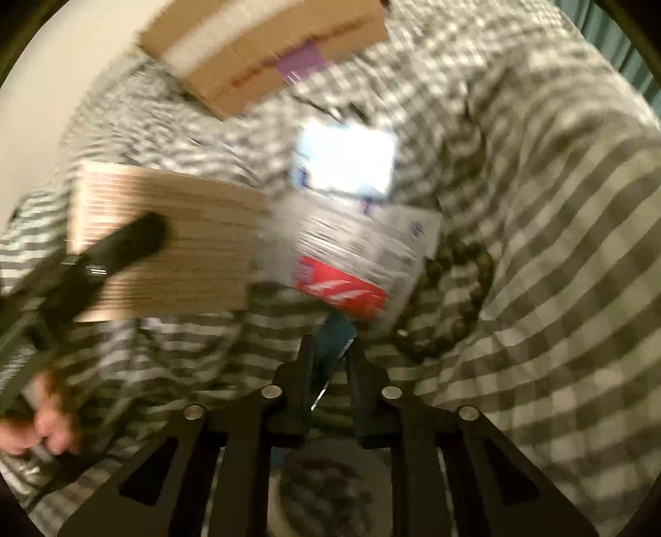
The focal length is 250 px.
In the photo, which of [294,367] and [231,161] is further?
[231,161]

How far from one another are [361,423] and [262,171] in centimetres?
18.1

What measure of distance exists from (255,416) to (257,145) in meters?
0.19

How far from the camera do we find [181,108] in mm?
205

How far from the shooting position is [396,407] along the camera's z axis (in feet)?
0.22

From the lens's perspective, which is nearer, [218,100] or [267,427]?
[267,427]

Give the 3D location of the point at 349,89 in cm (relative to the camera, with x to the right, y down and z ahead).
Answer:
(1.8, -17.9, 19.2)

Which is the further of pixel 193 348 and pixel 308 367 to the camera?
pixel 193 348

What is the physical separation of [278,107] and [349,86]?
0.07m

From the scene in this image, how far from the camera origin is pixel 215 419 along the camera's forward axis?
6.1cm

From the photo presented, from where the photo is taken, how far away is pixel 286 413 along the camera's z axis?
0.07 m

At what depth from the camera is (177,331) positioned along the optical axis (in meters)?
0.17

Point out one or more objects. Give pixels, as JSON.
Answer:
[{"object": "pale tissue pack", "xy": [345, 159]}, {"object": "checked duvet", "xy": [537, 289]}, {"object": "red label", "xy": [338, 287]}, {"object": "carton", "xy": [173, 239]}, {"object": "thin foil blister pack", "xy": [333, 347]}]

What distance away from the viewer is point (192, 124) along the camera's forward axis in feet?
0.65

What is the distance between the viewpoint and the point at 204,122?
19.4 cm

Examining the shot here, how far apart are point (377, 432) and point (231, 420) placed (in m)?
0.04

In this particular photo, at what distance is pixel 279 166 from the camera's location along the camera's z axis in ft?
0.59

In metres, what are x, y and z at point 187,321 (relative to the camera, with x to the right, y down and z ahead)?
(-0.108, 0.033, 0.170)
